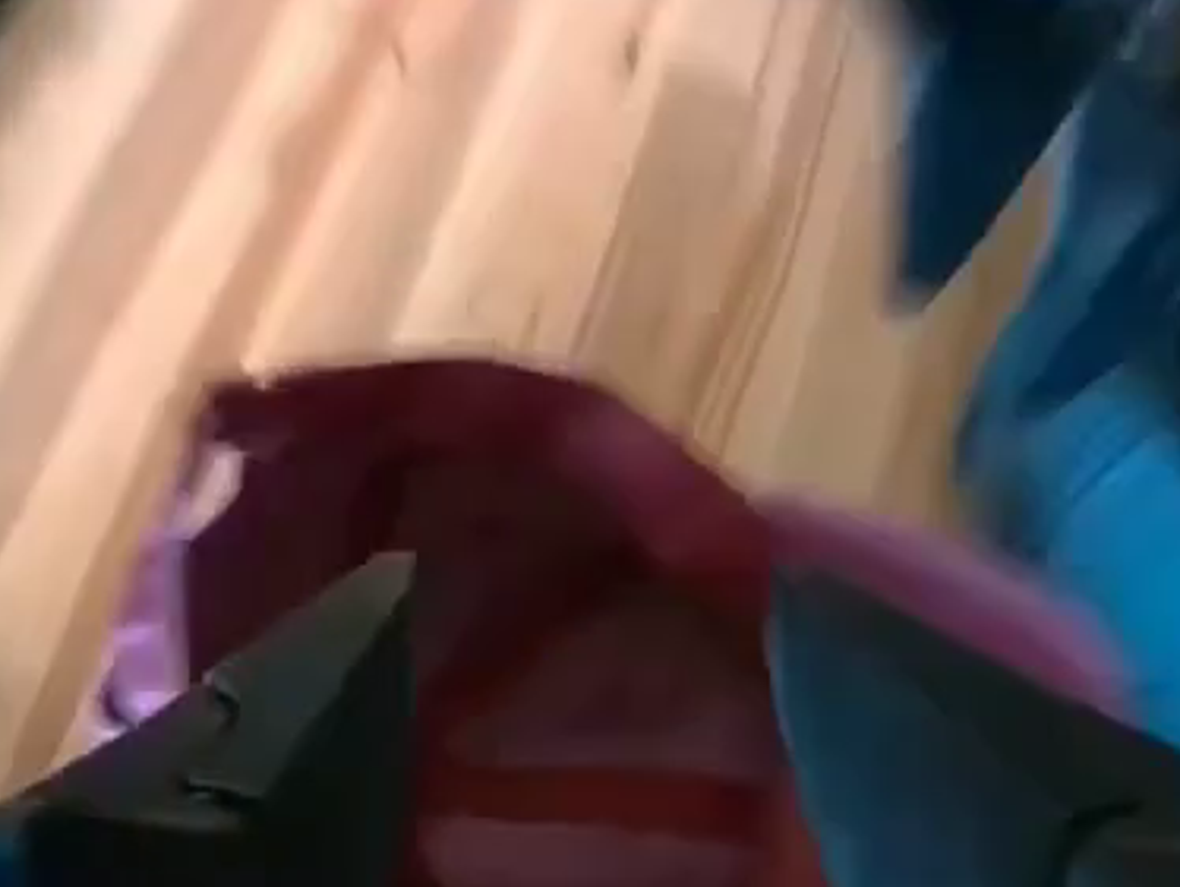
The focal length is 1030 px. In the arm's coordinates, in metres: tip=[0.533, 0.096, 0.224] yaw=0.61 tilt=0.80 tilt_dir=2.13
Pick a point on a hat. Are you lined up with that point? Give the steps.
Hat: pixel (550, 553)
Going straight down, the gripper lands at: (528, 805)
Error right in the picture ≈ 0.006 m
Error up in the picture ≈ 0.069 m
Picture right, in the arm's axes = (cos(yaw), sin(yaw)) = (cos(0.61), sin(0.61)) = (0.820, 0.573)
Picture up, in the arm's axes = (-sin(yaw), cos(yaw)) = (-0.573, 0.820)
Move = error right * picture right + error up * picture up = 0.006 * (0.820, 0.573) + 0.069 * (-0.573, 0.820) = (-0.035, 0.060) m
Goal = tip + move = (0.533, 0.096) + (-0.035, 0.060) = (0.498, 0.156) m
Distance to move = sqrt((-0.035)^2 + 0.060^2) = 0.069 m
Lined up (within 0.02 m)? 0.069 >= 0.02, so no
